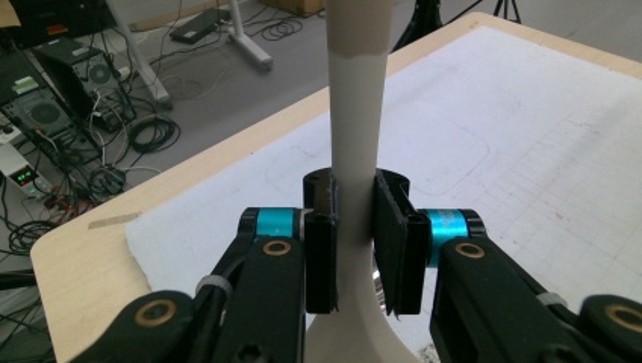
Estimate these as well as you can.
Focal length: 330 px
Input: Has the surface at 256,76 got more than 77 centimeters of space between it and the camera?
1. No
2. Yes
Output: 2
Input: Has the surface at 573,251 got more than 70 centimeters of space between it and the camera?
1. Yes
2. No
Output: 2
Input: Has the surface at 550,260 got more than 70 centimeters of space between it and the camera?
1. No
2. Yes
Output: 1
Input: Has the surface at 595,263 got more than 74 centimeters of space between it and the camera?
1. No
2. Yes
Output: 1
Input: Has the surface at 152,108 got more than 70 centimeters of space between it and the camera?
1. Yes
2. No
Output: 1
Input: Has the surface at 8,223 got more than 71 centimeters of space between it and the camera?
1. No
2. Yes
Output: 2
